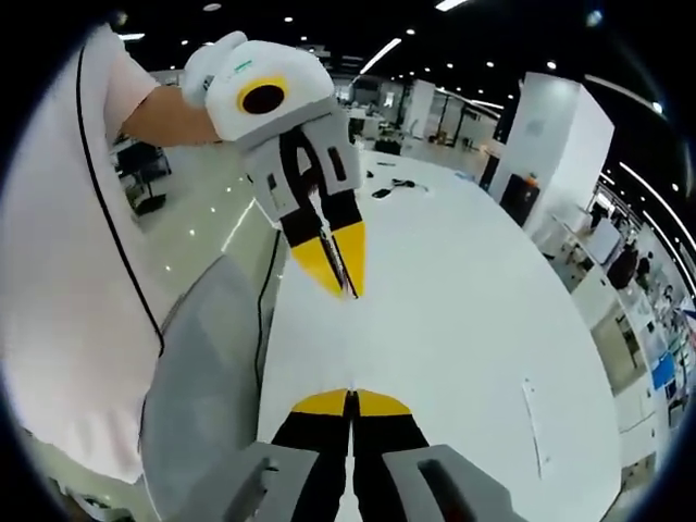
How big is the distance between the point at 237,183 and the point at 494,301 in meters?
3.58

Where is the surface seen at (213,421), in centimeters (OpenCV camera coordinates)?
(-20.3, 21.3, 25.2)

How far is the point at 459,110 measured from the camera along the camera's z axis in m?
4.80

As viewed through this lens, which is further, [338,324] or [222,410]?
[338,324]

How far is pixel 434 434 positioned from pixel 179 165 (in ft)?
17.82

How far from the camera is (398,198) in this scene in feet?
3.10

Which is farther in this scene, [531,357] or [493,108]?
[493,108]

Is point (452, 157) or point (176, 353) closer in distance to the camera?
point (176, 353)

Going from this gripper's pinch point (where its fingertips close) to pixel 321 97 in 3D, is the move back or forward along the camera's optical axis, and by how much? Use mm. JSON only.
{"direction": "back", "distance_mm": 22}

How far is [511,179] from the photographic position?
205.8cm

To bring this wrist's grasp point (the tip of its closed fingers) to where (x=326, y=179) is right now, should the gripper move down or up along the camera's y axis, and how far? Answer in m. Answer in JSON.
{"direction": "up", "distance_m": 0.120}

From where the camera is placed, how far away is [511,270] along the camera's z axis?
2.334 ft

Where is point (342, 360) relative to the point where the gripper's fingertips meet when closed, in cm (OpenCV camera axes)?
(-2.4, 9.6, 28.4)

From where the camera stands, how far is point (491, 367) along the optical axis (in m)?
0.43

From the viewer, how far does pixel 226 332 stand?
1.138ft

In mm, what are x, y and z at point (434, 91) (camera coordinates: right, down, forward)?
(2449, -5378, 4584)

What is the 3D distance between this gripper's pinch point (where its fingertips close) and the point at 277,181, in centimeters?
13.7

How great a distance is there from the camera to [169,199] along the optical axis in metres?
2.52

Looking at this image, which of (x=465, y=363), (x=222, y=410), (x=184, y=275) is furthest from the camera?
(x=184, y=275)

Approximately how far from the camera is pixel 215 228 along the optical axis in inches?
85.81

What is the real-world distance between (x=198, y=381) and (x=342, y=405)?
300 millimetres

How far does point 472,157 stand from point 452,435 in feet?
22.51

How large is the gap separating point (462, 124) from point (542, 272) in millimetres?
6783

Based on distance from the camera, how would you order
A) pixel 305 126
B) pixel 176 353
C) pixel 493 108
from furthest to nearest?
1. pixel 493 108
2. pixel 176 353
3. pixel 305 126

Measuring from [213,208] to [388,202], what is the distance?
2516 mm

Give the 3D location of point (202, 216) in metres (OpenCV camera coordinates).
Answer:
(-1.772, -0.759, 2.306)

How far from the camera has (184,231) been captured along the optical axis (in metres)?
2.08
